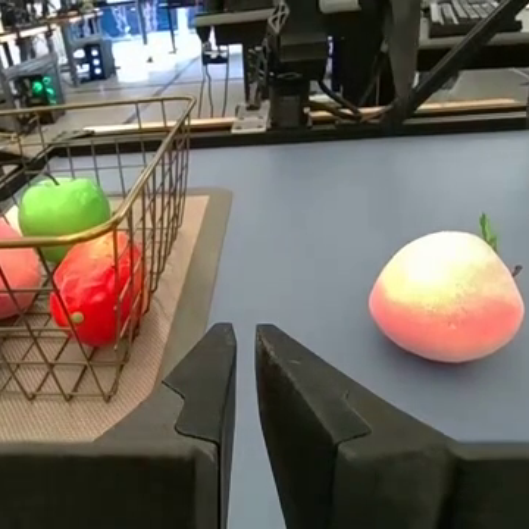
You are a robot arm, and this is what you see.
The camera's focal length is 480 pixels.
Suppose the camera were aimed squarely at the peach @ (447, 301). Which way, left or right, should it pan to center the green apple @ (65, 207)?
left

With pixel x increasing to the right, is the image centre's x minus the peach @ (447, 301)'s x-coordinate positive or negative?
negative

Which side of the green apple @ (65, 207) would you tap to send it toward the middle of the picture, left or right?
left

Does the peach @ (447, 301) fail to be farther from the camera than the green apple @ (65, 207)?
yes

